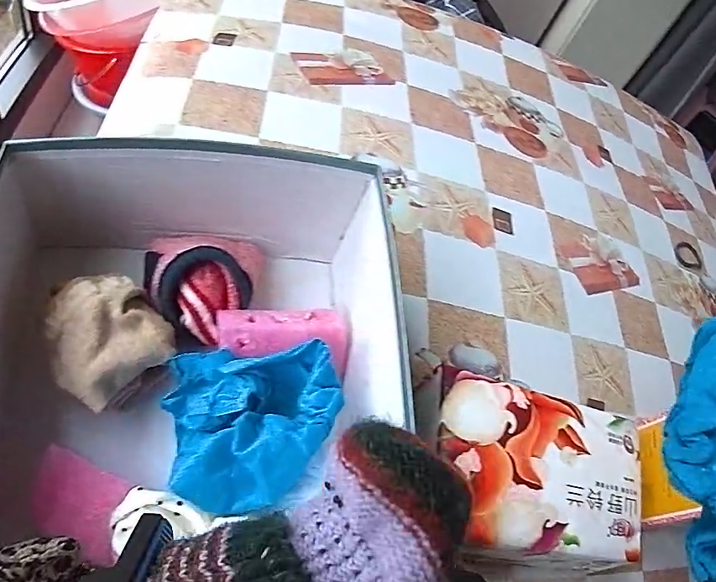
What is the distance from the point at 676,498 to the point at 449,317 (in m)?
0.203

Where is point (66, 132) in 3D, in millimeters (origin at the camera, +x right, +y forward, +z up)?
(-643, 1019, 400)

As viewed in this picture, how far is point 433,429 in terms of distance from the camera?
0.257m

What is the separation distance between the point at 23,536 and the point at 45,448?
0.051m

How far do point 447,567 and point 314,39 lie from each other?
518 mm

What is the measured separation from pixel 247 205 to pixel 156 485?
16.7cm

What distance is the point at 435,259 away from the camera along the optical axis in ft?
1.264

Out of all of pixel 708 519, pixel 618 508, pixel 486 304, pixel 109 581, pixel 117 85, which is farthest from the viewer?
pixel 117 85

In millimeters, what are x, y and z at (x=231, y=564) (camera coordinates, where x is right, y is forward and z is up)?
(-21, 77, -46)

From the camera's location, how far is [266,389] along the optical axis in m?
0.234

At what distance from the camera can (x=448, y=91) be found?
1.676 feet

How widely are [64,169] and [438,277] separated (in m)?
0.260

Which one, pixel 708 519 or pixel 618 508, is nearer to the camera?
pixel 708 519

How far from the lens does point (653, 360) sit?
0.419 m

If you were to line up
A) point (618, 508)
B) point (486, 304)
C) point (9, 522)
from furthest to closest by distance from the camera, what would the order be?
point (486, 304) > point (618, 508) > point (9, 522)

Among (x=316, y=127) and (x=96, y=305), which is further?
(x=316, y=127)

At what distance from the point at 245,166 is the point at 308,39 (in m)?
0.293

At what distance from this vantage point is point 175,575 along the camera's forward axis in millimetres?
75

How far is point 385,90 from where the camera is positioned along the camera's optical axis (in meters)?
0.478

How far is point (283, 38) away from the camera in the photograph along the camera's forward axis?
18.79 inches

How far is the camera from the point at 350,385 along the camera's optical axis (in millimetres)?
282

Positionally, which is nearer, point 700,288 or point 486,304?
point 486,304

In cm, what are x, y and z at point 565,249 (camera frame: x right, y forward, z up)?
(18.9, 44.5, 4.5)
